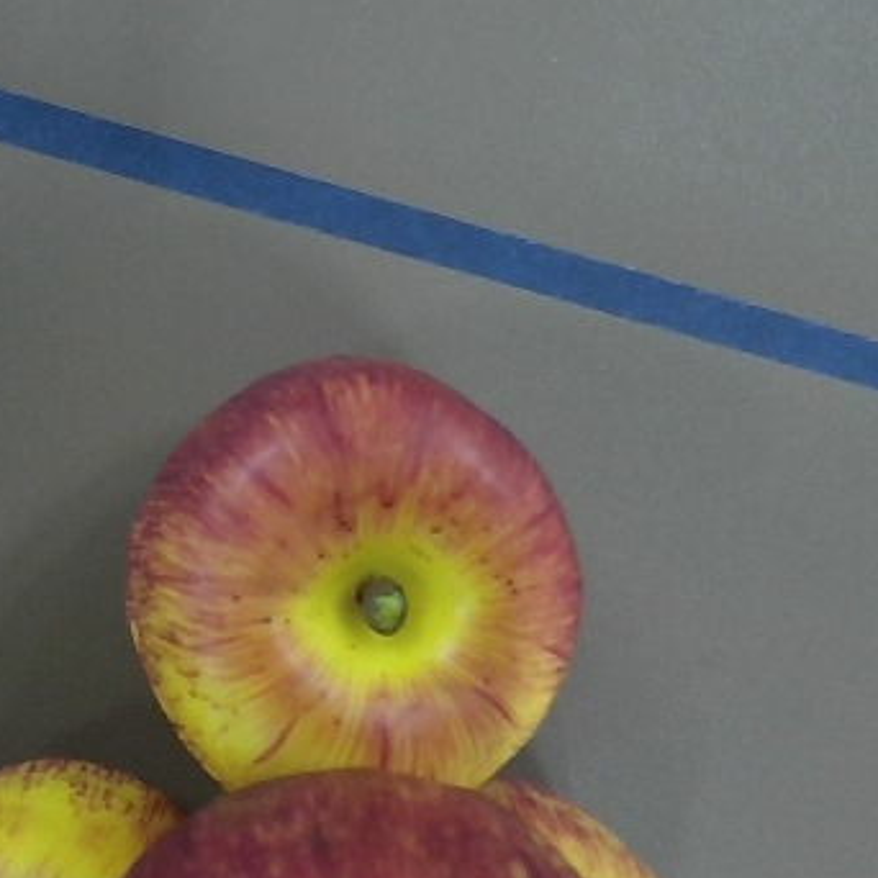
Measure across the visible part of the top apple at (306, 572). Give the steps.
True size ≈ 6.8 cm
Edge pixels: (131, 574), (578, 569)
Size in pixels = sqrt((578 - 131)^2 + (574 - 569)^2) = 447 px
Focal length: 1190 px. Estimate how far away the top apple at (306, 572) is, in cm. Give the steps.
Depth = focal length * true size / size in pixels = 1190 * 6.8 / 447 = 18.1 cm
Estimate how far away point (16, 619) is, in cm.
22.5
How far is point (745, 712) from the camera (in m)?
0.240
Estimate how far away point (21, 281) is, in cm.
22.6
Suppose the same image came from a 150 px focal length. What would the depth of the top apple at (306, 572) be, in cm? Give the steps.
Depth = focal length * true size / size in pixels = 150 * 6.8 / 447 = 2.3 cm
